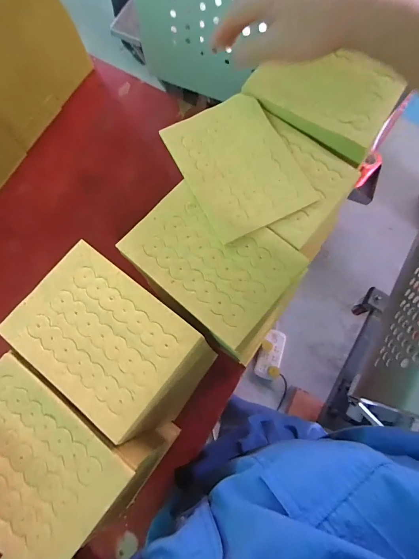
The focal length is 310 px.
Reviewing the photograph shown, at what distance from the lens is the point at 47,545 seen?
254mm

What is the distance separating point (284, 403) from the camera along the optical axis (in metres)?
1.247

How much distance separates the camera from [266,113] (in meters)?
0.356

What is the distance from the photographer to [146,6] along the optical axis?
479 mm

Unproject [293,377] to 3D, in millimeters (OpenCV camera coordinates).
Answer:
(348, 409, 1287)

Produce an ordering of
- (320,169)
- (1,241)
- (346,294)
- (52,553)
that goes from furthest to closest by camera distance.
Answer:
(346,294) > (1,241) > (320,169) > (52,553)

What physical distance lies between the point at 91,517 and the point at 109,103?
64.5 centimetres

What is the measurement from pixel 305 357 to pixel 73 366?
1.195m

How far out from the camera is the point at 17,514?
0.260 m

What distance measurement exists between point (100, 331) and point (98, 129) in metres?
0.454

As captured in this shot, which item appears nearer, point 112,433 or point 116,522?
point 112,433

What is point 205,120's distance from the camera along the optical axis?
1.177 feet

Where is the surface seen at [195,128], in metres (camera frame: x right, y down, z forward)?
(-0.017, -0.174, 0.358)

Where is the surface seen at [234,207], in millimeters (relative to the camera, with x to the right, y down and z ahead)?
(26, -77, 329)

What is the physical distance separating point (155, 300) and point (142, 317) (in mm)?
20

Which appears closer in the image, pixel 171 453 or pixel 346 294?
pixel 171 453

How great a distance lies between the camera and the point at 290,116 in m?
0.356

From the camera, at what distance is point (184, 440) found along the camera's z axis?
463 millimetres

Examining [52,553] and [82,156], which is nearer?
[52,553]

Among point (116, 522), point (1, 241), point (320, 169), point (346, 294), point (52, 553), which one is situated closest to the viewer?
point (52, 553)

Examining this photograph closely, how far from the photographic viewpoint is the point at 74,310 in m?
0.301

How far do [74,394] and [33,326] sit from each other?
78mm

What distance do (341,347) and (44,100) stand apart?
1319 millimetres
